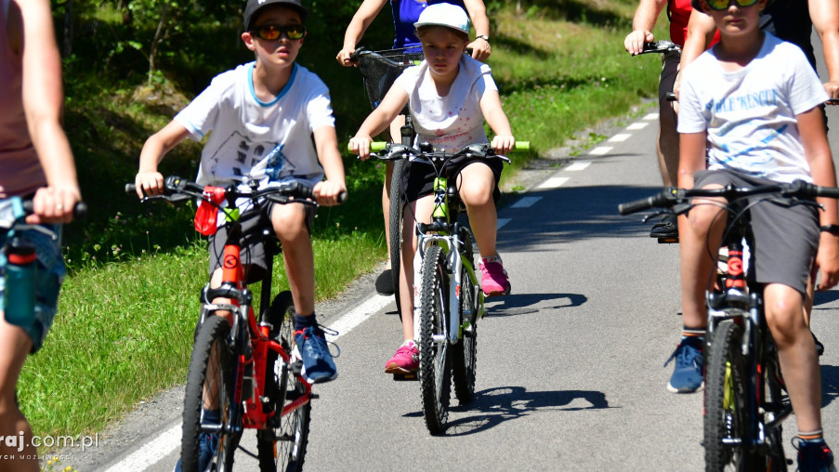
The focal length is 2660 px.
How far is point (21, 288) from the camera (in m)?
7.207
